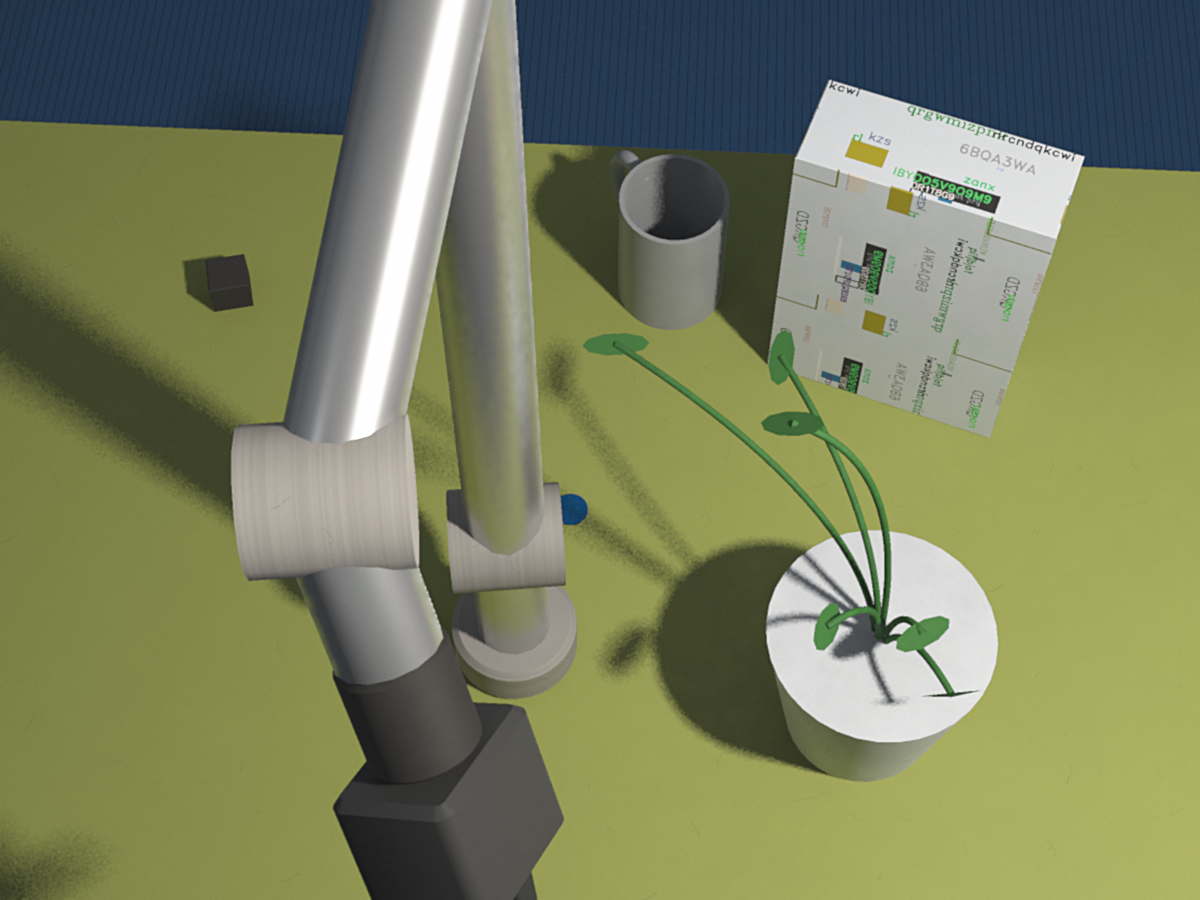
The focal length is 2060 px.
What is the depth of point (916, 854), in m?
1.21
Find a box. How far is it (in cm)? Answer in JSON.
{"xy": [916, 254], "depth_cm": 120.8}
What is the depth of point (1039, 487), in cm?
132.9
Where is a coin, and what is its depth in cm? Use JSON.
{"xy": [573, 509], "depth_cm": 131.9}
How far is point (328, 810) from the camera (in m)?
1.22
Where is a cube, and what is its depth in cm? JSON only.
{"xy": [229, 282], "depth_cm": 137.5}
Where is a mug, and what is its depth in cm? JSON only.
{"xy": [676, 212], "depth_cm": 138.4}
